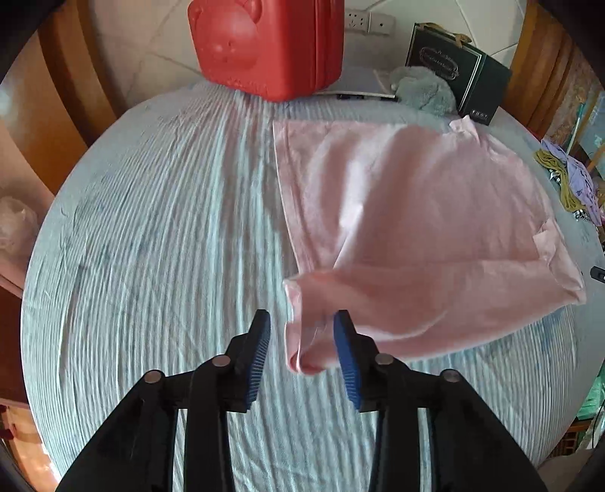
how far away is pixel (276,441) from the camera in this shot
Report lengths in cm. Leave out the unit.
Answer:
15
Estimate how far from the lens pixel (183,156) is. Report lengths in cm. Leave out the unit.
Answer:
29
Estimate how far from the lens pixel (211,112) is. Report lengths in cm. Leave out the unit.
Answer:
35
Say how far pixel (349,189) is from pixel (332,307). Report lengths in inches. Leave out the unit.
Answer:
5
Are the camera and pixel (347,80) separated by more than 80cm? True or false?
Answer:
False.
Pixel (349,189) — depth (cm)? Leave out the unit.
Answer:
24
